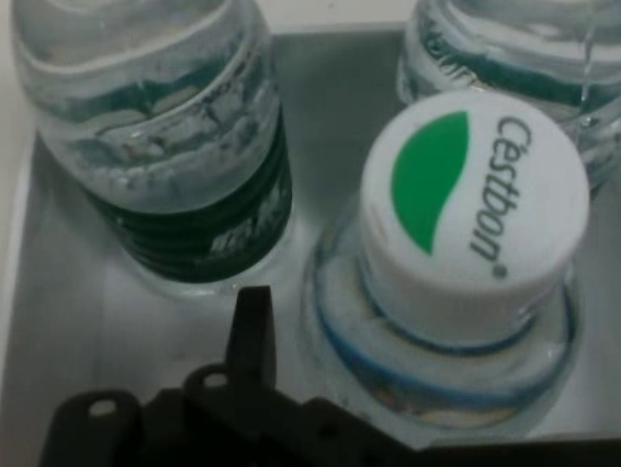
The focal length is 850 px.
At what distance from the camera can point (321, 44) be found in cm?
25.4

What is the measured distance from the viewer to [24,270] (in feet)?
0.783

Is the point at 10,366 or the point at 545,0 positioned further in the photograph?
the point at 10,366

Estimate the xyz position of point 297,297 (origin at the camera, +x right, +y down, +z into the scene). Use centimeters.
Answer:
(-0.5, 2.2, 30.1)

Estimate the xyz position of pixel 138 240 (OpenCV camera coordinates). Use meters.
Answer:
(-0.048, 0.002, 0.241)

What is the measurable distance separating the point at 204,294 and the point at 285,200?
1.97 inches

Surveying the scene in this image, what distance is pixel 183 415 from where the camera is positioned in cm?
13.5

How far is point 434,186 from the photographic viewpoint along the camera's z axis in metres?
0.114

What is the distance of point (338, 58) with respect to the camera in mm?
263

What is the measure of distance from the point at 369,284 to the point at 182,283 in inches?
5.85

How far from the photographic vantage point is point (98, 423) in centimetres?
12.4

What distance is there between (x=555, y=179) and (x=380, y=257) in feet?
0.083

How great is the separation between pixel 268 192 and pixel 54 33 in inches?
3.29

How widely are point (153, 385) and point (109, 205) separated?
9.5 cm

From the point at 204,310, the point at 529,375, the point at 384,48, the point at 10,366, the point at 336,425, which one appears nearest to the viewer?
the point at 336,425

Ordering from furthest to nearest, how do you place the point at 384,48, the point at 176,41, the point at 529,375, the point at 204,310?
1. the point at 204,310
2. the point at 384,48
3. the point at 176,41
4. the point at 529,375

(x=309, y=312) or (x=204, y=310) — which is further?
(x=204, y=310)

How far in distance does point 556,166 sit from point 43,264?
178mm

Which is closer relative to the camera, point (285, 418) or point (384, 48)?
point (285, 418)

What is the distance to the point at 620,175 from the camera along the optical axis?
12.06 inches

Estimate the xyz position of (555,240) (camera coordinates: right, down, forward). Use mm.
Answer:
(32, 1, 111)

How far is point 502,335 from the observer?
13.4 centimetres

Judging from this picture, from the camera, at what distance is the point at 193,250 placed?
0.242 metres
